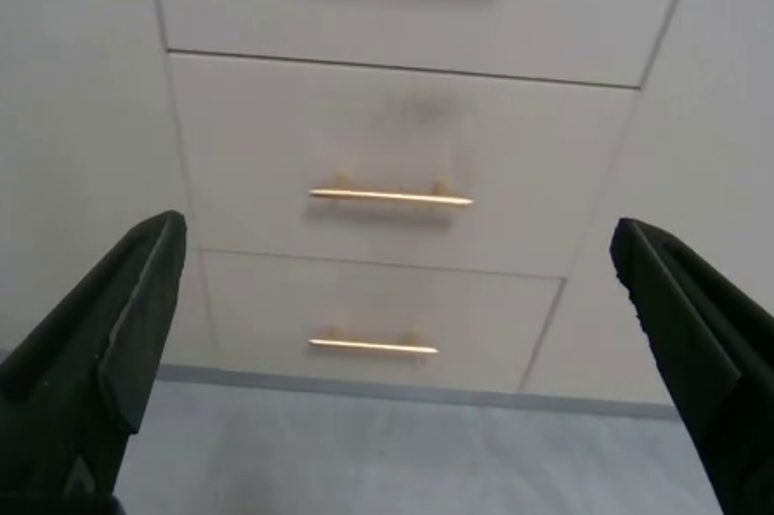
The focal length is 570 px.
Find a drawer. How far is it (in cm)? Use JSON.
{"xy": [544, 11], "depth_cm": 38.5}
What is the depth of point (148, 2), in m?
0.399
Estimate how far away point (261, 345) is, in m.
0.648
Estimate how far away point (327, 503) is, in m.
0.670
